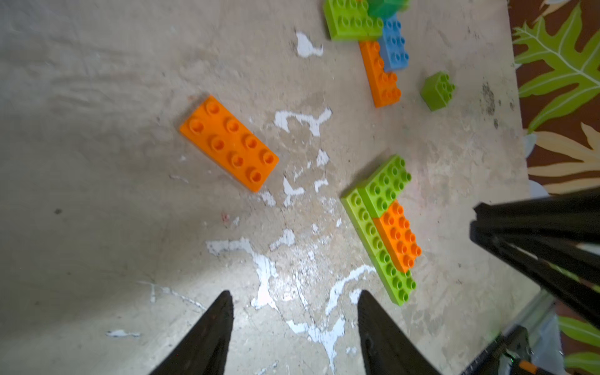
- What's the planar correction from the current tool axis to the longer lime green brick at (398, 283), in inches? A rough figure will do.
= 4 right, 4 down
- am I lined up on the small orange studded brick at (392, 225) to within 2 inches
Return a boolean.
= false
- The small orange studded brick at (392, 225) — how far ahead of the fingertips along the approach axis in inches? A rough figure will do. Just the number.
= 4
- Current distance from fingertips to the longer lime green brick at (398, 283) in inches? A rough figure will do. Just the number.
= 7
